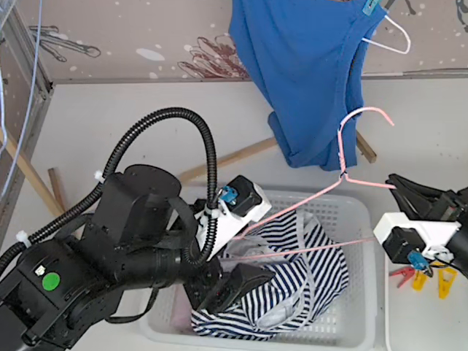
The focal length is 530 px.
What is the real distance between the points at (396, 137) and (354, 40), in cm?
40.8
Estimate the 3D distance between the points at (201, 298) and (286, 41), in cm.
44.6
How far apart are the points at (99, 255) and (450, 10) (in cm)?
96.7
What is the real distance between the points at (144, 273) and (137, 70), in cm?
80.2
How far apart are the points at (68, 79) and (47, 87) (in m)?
0.051
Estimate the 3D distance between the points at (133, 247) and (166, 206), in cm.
4.7
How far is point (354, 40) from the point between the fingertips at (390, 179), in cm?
22.1
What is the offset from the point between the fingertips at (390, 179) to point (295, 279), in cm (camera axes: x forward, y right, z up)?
11.5, -11.3, -15.9
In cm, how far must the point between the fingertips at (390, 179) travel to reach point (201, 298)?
27.3
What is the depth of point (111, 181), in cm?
48.2
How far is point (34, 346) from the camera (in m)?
0.426
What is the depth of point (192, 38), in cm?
121.4
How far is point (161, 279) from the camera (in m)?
0.539
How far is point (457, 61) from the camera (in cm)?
127.9
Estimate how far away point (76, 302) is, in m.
0.439
